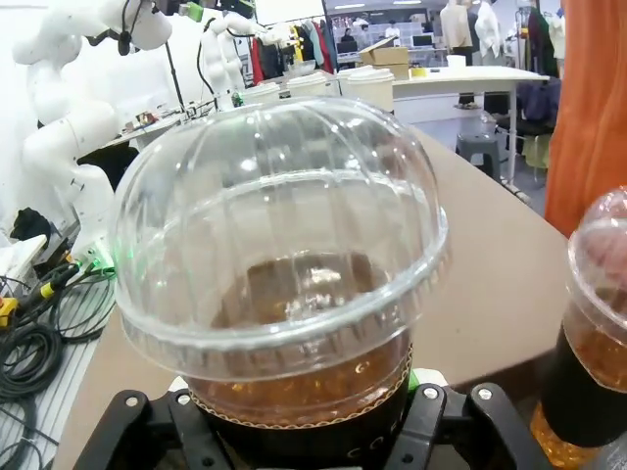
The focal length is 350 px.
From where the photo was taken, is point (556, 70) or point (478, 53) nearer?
point (556, 70)

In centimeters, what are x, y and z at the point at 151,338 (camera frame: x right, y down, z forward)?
(-3.7, 2.1, 7.3)

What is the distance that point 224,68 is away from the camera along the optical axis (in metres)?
2.20

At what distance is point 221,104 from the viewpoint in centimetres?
223.5

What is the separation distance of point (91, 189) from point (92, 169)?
0.05 metres

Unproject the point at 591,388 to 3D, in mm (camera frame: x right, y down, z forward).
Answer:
(125, 65, 115)

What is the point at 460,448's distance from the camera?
0.09 meters

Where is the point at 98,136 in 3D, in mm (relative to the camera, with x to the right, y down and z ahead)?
(-494, -247, 680)

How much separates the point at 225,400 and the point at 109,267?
2.671 ft

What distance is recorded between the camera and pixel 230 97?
2257 millimetres

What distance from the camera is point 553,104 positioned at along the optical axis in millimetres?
2213

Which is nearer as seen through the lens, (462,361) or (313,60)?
(462,361)

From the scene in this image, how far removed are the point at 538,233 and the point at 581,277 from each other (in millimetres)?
334

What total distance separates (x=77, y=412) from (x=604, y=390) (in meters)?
0.41

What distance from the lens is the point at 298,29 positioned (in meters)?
3.52

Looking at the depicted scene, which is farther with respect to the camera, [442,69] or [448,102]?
[448,102]

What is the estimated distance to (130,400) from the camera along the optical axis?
8.9 centimetres

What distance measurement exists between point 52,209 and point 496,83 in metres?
3.65

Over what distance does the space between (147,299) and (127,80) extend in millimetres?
2725

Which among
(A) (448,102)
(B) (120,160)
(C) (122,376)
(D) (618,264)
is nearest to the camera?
(D) (618,264)

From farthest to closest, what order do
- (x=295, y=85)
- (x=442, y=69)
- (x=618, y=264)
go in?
(x=442, y=69) > (x=295, y=85) > (x=618, y=264)

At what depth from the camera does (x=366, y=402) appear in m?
0.08

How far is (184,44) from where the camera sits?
2239 mm
